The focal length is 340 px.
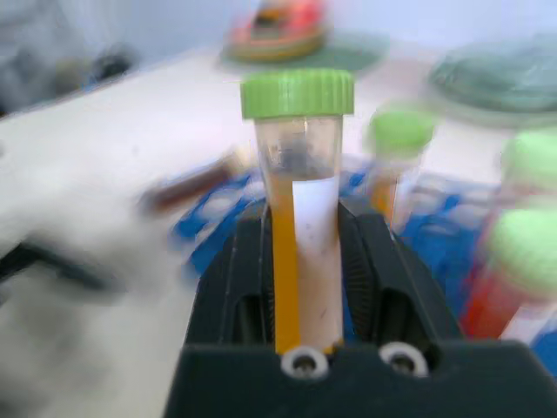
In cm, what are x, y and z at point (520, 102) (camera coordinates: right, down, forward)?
(26.8, -11.7, 37.3)

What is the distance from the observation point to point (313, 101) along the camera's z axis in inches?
3.35

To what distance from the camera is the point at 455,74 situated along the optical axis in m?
0.437

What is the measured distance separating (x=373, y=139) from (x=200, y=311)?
0.152 m

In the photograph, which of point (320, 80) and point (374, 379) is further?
point (320, 80)

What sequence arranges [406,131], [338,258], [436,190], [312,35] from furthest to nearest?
[312,35] → [436,190] → [406,131] → [338,258]

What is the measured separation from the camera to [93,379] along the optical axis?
0.215m

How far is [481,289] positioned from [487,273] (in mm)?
11

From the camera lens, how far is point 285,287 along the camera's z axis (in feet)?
0.350

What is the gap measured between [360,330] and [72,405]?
20.9cm

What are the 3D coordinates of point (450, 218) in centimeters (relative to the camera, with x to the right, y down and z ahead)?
(11.6, 0.6, 22.7)

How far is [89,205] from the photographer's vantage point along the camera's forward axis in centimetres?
34.8

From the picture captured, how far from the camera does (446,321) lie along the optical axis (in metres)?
0.064

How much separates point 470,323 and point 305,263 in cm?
10.2

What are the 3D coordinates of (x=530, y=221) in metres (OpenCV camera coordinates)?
(0.089, 0.004, 0.119)

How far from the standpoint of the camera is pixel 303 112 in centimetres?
8.6

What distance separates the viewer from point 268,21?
24.79 inches

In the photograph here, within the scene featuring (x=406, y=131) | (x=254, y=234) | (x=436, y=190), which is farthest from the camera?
(x=436, y=190)

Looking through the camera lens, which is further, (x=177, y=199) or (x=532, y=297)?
(x=177, y=199)

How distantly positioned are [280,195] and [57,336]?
23.0 centimetres

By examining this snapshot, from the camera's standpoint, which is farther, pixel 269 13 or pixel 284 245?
pixel 269 13

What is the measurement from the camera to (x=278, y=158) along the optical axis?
0.095 m

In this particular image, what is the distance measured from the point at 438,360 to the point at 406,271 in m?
0.018
